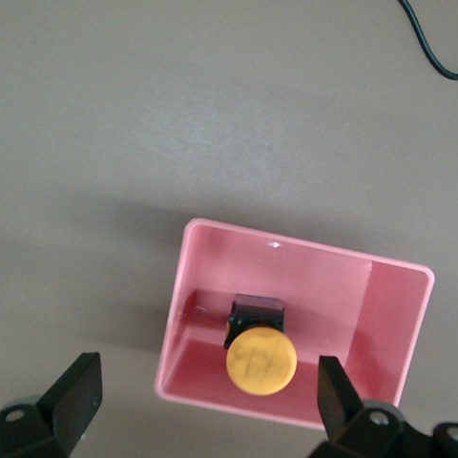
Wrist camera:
Give the straight-line distance between the yellow button at pixel (260, 363) and the tool tip. Give it in cm.
approx. 4.5 cm

State whether the pink tray at pixel (386, 324) appears left or right of the gripper.
right

Estimate how far from the lens the pink tray at pixel (386, 324) is. Give it in cm.
approx. 24.3 cm

